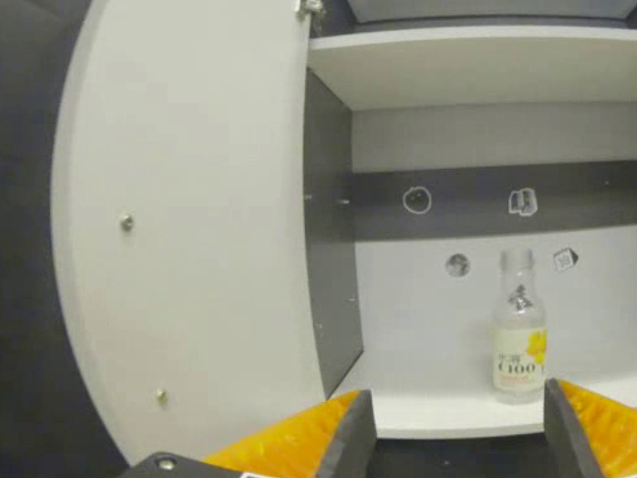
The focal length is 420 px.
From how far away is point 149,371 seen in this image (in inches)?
7.36

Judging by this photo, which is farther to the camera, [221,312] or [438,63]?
[438,63]

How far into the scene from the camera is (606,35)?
0.973ft

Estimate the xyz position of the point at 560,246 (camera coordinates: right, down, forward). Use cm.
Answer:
(37.4, 2.3, 56.6)

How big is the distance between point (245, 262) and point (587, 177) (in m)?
0.546

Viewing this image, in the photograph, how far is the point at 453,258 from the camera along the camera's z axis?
0.624 meters

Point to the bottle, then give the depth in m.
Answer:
[519, 336], 0.392 m

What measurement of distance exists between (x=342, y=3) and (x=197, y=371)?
1.837 feet

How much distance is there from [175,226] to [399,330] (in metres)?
0.519

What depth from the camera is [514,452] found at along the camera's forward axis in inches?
21.48

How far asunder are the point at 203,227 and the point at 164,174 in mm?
48

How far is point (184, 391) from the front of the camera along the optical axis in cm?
21.0

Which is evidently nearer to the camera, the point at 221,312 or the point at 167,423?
the point at 167,423

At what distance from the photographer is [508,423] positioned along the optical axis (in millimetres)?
361

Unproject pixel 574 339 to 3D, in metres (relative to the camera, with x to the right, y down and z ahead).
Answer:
(0.403, 0.208, 0.570)

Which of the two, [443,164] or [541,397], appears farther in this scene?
[443,164]

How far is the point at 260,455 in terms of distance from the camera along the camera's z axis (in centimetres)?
11.7

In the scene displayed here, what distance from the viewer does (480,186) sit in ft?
1.963
